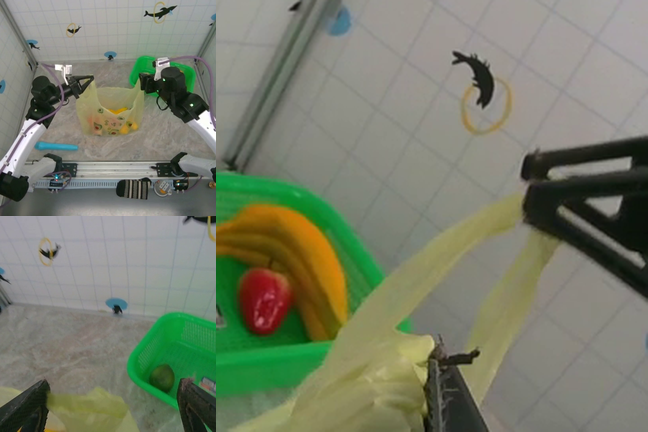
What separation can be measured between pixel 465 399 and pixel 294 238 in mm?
629

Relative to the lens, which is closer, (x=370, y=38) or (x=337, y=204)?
(x=370, y=38)

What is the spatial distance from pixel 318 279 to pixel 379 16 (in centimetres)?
39.8

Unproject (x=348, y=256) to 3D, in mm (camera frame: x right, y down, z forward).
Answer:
(-100, 48, 736)

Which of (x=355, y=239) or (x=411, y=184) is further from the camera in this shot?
(x=411, y=184)

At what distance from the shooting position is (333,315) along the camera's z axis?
0.648 meters

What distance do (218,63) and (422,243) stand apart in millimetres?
373

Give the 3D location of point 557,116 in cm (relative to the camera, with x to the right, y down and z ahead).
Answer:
(15.7, -12.7, 78.4)

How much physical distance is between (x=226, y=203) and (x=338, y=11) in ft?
1.129

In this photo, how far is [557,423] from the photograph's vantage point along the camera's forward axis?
0.852 metres

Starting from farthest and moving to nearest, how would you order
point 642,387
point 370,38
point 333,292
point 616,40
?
point 370,38
point 642,387
point 616,40
point 333,292

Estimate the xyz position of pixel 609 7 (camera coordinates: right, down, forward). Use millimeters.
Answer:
(212, -251, 735)

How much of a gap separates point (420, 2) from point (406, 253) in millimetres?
352

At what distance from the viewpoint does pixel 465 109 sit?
83.0 centimetres

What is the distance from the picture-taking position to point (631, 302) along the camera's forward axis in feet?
2.585

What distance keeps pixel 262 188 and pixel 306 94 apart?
250 mm

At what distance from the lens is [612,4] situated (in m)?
0.733

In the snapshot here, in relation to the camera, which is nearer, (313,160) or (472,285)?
(472,285)

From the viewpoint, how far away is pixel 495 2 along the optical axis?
78.7 cm

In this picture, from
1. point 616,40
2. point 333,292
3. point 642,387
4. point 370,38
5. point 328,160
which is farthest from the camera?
point 328,160

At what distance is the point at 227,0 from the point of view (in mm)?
750

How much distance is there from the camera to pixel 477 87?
81.8 cm

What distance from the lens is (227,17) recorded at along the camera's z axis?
771 millimetres
